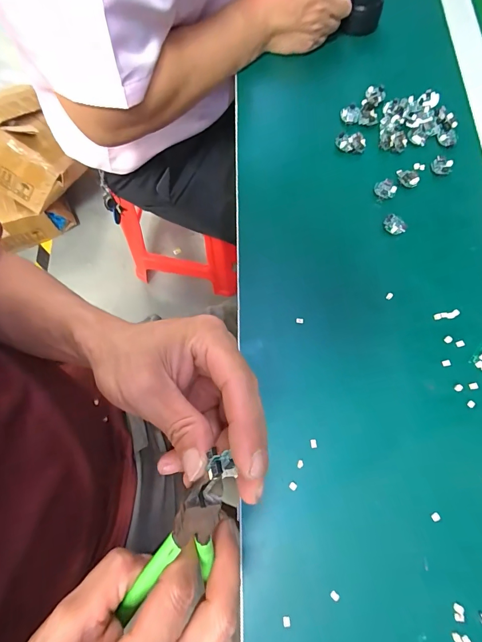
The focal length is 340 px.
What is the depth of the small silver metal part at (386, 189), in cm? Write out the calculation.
Edges: (373, 189), (397, 189)
Real size ≈ 2.8 cm
Size in the image = 397 − 373 = 24 px
Distance = focal length × real size / size in the image = 340 × 2.8 / 24 = 39.7 cm
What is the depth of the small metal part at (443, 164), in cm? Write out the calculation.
Edges: (429, 166), (453, 166)
Real size ≈ 2.8 cm
Size in the image = 453 − 429 = 24 px
Distance = focal length × real size / size in the image = 340 × 2.8 / 24 = 39.7 cm
